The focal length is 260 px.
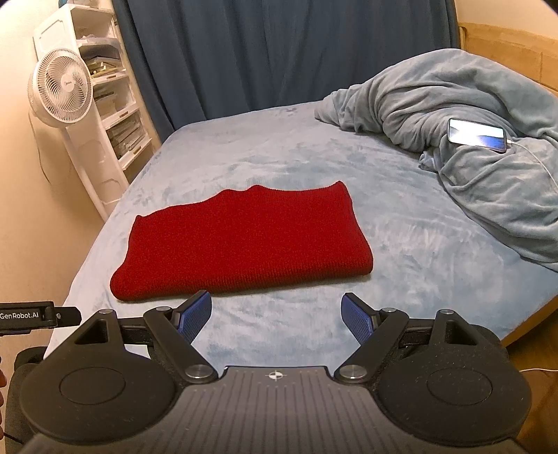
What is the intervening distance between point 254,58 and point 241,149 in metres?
0.729

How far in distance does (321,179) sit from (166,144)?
38.07 inches

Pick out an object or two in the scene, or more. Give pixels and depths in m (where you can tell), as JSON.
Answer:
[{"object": "dark blue curtain", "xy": [279, 52], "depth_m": 1.234}, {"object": "white fan", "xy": [64, 87]}, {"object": "red knitted garment", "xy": [241, 240], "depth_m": 0.515}, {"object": "crumpled grey-blue blanket", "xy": [470, 147], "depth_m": 0.464}]

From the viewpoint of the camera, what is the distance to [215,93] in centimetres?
135.8

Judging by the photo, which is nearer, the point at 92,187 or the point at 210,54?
the point at 92,187

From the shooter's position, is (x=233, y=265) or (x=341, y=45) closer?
(x=233, y=265)

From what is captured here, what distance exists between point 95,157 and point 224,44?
3.014ft

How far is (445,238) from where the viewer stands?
46.0cm

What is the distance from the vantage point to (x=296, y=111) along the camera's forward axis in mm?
1286

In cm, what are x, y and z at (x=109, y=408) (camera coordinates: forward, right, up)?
(3.8, -3.6, -3.7)

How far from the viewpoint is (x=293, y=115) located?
1.262m

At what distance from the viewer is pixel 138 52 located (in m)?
1.097

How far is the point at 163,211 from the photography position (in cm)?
63.8

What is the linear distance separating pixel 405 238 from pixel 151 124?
1601mm

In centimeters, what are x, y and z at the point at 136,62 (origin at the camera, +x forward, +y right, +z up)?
(113.9, -83.8, 102.6)

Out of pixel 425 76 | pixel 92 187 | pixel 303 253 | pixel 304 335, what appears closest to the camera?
pixel 304 335

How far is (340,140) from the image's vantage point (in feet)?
3.046

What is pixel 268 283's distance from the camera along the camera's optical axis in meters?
0.442
